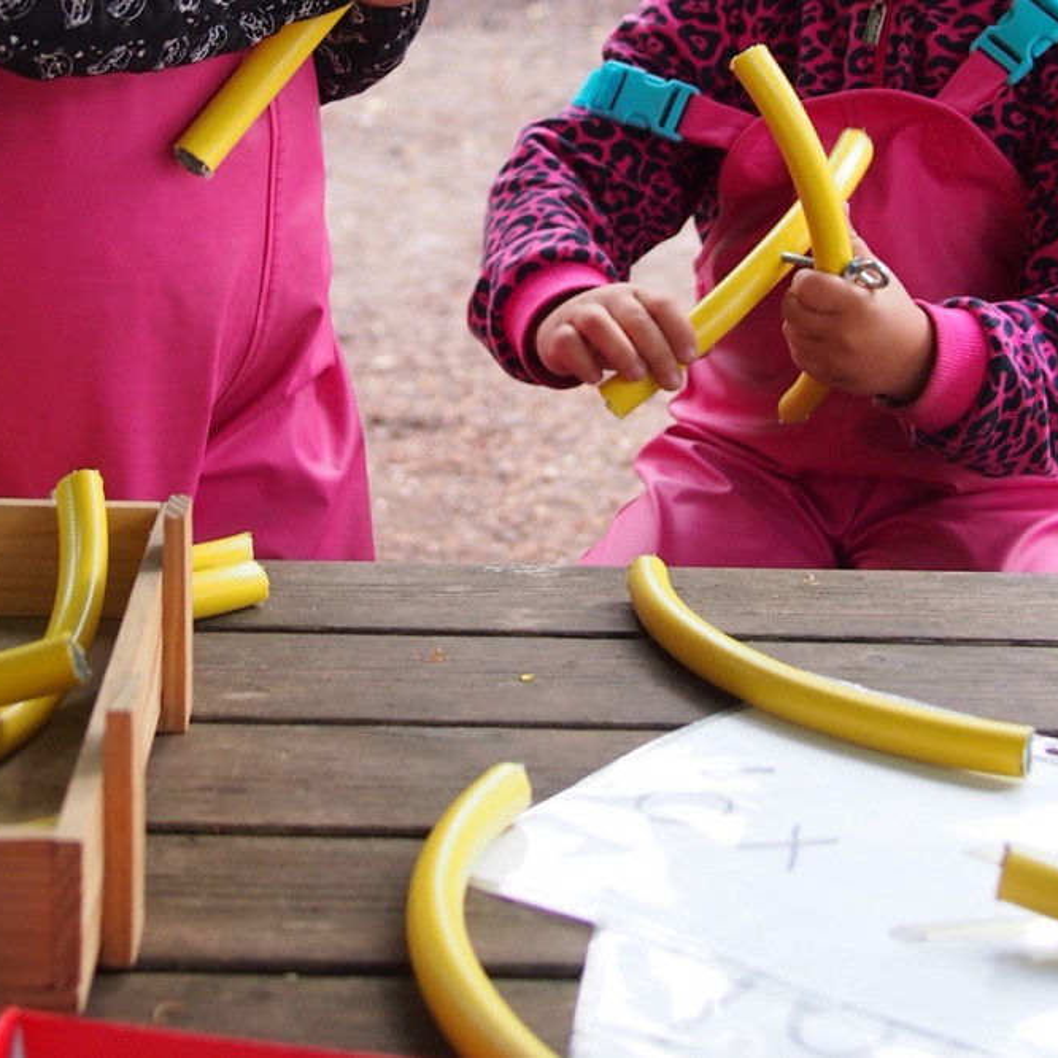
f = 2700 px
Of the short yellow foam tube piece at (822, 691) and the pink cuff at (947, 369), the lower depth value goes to the short yellow foam tube piece.
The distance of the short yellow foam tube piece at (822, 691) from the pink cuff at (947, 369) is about 0.9ft.
